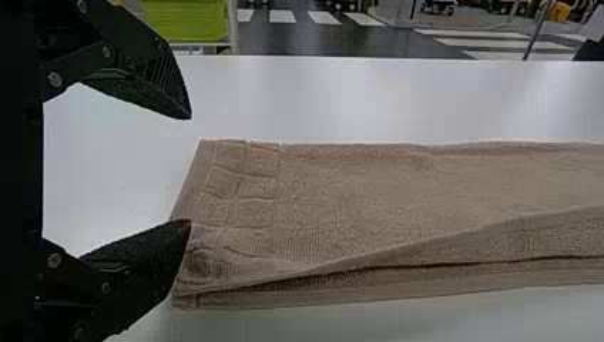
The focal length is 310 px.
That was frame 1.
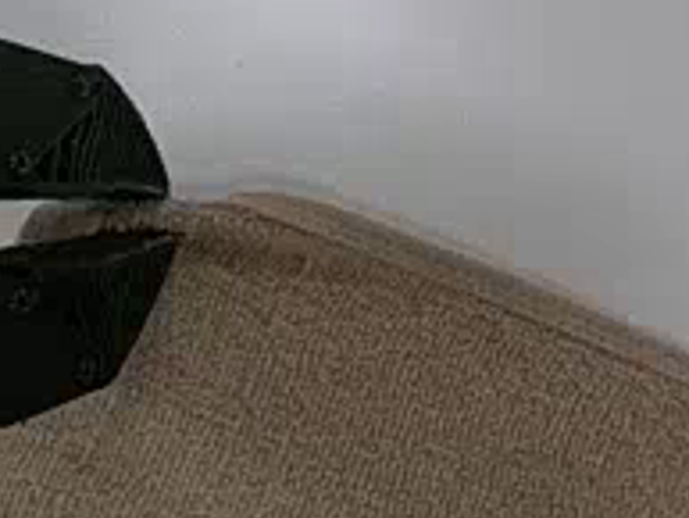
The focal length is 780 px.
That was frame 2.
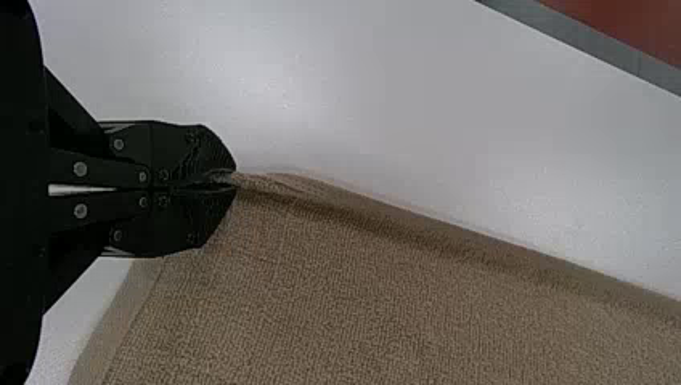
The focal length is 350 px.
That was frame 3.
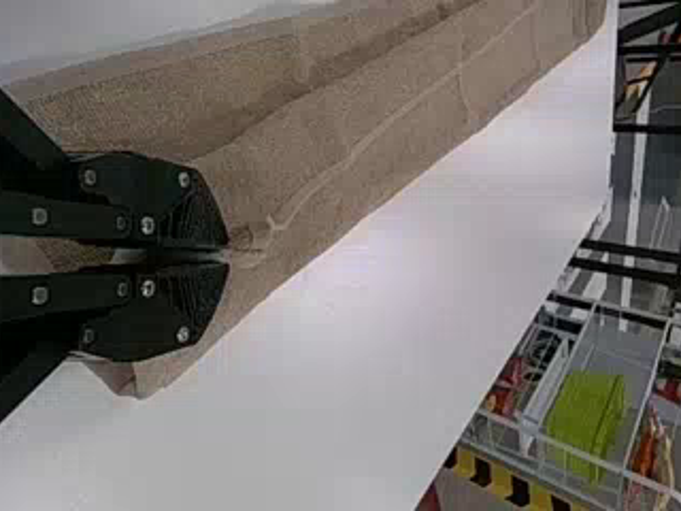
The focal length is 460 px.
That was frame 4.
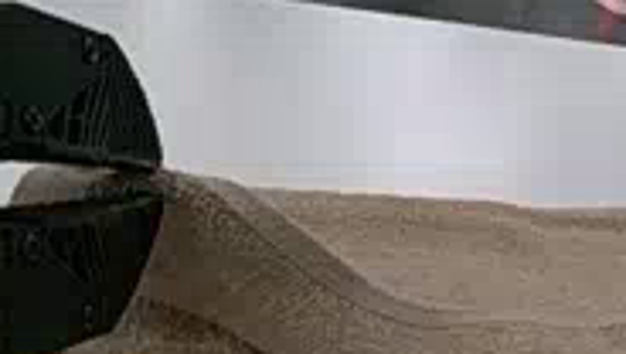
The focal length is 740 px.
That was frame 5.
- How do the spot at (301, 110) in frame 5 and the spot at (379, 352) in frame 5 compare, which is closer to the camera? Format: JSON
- {"answer": "spot at (379, 352) in frame 5"}
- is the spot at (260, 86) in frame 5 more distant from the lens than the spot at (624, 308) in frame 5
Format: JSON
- {"answer": true}
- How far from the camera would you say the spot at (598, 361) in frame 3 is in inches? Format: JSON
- {"answer_in": 8.5}
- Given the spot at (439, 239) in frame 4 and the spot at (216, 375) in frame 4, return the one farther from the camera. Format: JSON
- {"answer": "spot at (439, 239) in frame 4"}
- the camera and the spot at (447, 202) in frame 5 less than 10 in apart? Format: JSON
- {"answer": false}
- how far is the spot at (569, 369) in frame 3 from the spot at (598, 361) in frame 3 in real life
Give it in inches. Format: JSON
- {"answer_in": 0.8}
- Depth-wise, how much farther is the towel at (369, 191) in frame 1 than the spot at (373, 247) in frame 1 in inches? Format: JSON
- {"answer_in": 2.0}
